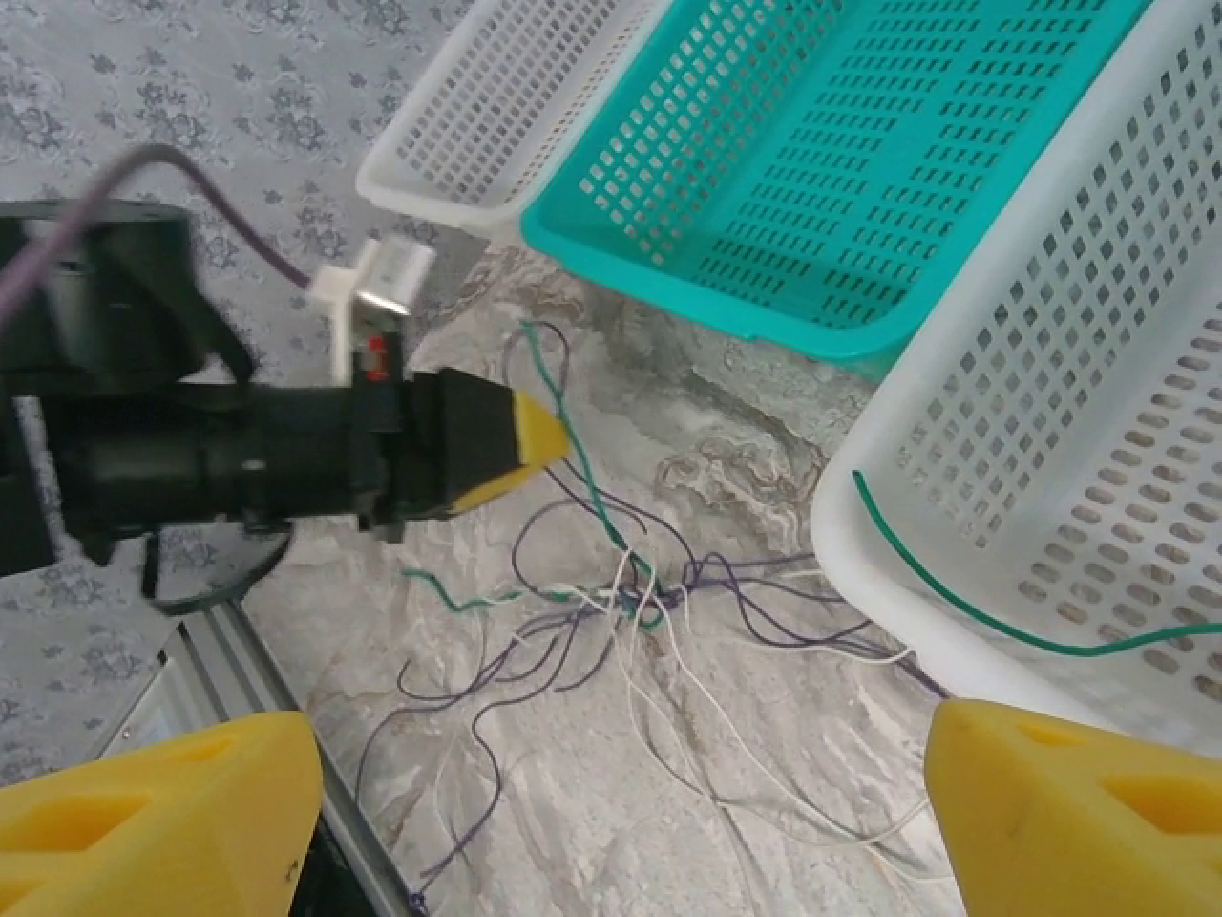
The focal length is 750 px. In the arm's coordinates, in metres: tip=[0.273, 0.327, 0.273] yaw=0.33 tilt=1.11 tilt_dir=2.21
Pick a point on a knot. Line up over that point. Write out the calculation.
Knot: at (650, 583)
Going straight down, the gripper lands at: (992, 868)
Error right in the picture ≈ -0.134 m
Error up in the picture ≈ 0.145 m
Picture right, in the arm's axes = (cos(yaw), sin(yaw)) = (cos(0.33), sin(0.33)) = (0.946, 0.324)
Picture up, in the arm's axes = (-sin(yaw), cos(yaw)) = (-0.324, 0.946)
Move = error right × picture right + error up × picture up = -0.134 × (0.946, 0.324) + 0.145 × (-0.324, 0.946) = (-0.174, 0.094) m
Target = tip + move = (0.273, 0.327) + (-0.174, 0.094) = (0.099, 0.421) m
Distance to move = √((-0.174)² + 0.094²) = 0.198 m
Already lined up (within 0.02 m)? 0.198 ≥ 0.02, so no
